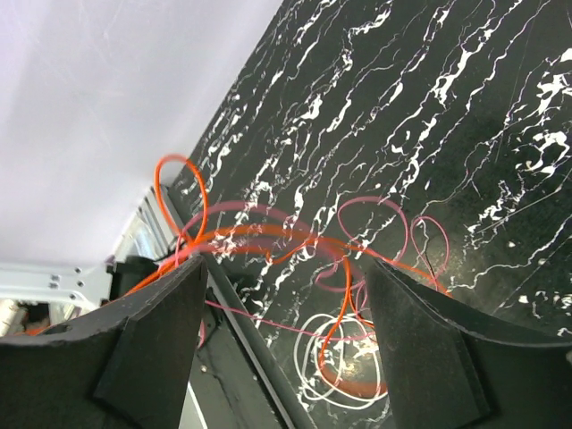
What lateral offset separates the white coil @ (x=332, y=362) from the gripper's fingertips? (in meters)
0.052 meters to the right
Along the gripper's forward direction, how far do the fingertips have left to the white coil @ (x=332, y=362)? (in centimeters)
5.1 centimeters
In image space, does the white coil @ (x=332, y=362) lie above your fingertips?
no
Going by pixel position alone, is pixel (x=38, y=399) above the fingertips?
no
